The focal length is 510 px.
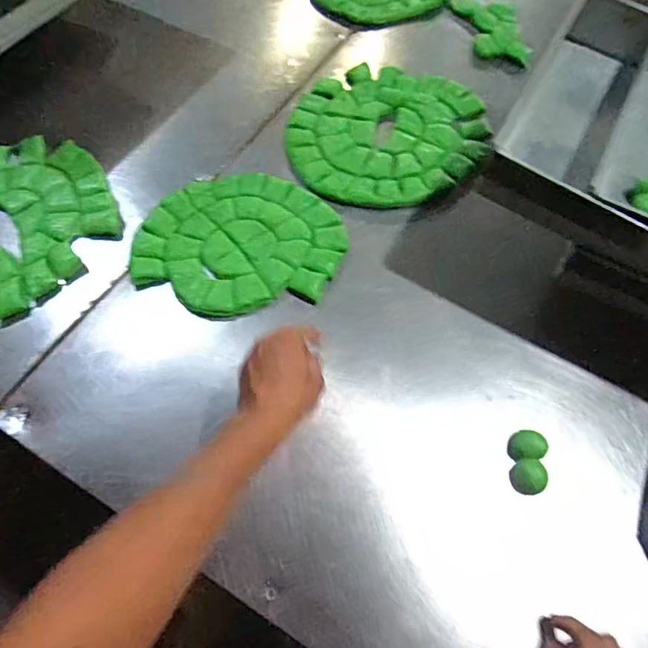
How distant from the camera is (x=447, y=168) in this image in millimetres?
728

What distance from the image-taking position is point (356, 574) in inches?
19.90

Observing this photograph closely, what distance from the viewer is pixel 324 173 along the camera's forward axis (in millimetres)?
731

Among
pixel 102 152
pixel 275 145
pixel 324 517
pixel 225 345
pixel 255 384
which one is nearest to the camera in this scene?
pixel 255 384

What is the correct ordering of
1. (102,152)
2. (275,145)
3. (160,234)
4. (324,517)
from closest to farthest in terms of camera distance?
(324,517) → (160,234) → (275,145) → (102,152)

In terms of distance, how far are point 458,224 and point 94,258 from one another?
0.477m

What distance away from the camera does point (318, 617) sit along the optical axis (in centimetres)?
49.0

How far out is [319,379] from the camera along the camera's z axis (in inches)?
18.93

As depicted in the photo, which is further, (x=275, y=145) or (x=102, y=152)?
(x=102, y=152)

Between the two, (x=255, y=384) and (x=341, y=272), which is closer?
(x=255, y=384)

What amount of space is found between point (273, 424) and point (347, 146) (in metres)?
0.483

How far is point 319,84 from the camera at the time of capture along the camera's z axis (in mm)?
842

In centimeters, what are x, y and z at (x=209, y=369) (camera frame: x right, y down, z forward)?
(-13.3, 5.3, 59.0)

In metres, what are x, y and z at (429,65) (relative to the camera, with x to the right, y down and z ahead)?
(0.191, -0.466, 0.917)

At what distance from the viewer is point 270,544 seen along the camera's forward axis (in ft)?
1.688

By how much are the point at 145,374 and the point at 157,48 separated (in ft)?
1.923

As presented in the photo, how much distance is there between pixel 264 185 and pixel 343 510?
445 mm

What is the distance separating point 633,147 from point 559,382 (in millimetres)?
305

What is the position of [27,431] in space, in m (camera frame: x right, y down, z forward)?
(-0.330, 0.119, 0.565)

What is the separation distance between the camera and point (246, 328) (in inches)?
24.39

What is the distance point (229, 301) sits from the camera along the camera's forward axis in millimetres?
631

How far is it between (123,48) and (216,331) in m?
0.534
